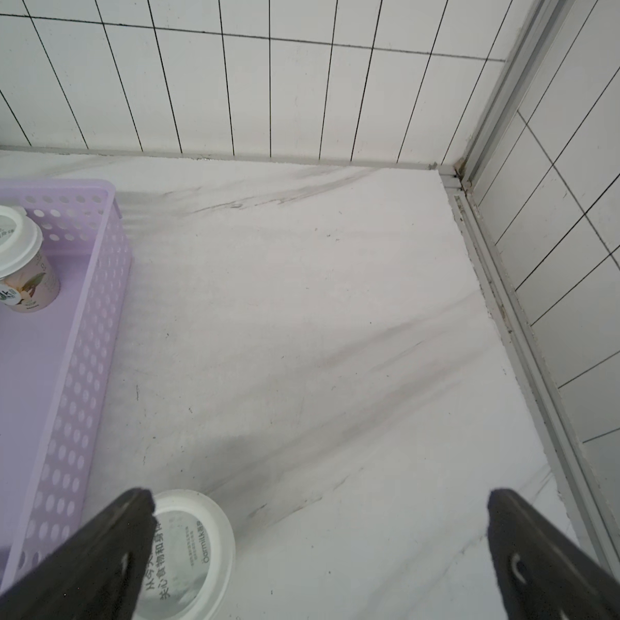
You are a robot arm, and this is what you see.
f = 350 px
1. How far does the basket at (68, 445) sit from the gripper fingertips?
A. 23.8 cm
B. 74.3 cm
C. 50.9 cm
D. 34.8 cm
A.
